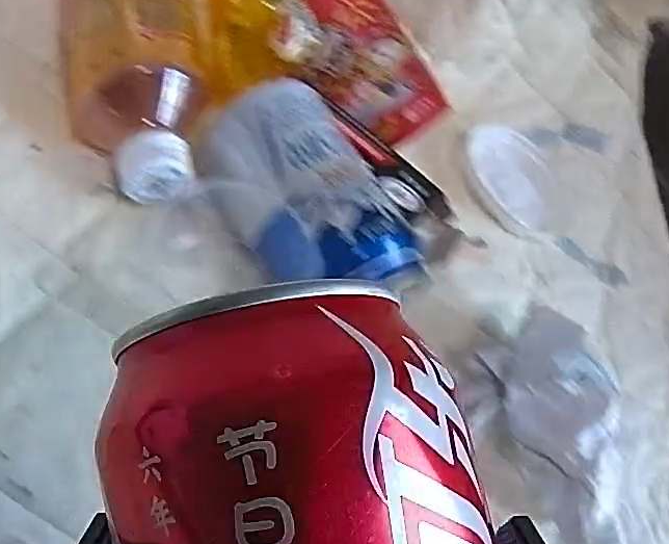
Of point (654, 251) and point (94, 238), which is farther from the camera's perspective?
point (654, 251)

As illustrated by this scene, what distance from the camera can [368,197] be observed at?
0.866 feet

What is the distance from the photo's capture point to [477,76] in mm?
456

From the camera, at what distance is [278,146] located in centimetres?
26.8

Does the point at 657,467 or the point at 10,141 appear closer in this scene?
the point at 10,141

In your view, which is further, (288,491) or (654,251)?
(654,251)

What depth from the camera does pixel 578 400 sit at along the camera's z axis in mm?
266

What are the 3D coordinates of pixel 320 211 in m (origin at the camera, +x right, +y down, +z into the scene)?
(-0.006, -0.024, 0.257)

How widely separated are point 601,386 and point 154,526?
0.249 metres

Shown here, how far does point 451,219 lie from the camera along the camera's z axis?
388 mm

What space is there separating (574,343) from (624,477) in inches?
4.65

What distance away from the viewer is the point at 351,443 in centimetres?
8.2

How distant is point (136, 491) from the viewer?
83 mm

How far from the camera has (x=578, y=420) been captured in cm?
26.1

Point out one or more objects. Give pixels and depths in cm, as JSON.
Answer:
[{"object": "orange drink bottle", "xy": [128, 43], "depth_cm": 26.0}, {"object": "white lid", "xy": [507, 173], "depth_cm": 44.5}, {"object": "yellow wrapper", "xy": [247, 1], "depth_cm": 31.5}, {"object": "red packet", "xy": [372, 43], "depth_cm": 35.0}]

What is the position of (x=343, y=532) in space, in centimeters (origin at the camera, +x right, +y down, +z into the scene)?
(0.1, 3.3, 7.7)

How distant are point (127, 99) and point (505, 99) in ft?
1.028

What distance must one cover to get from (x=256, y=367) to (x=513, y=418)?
0.738ft
